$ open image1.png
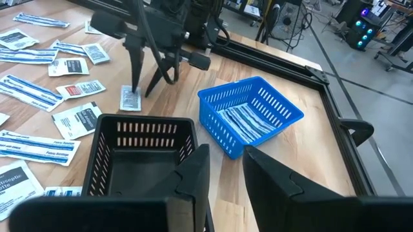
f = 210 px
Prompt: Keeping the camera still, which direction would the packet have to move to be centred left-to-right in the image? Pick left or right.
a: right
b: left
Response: a

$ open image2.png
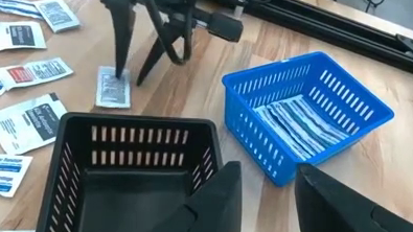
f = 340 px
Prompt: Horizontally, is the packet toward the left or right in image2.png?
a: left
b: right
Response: a

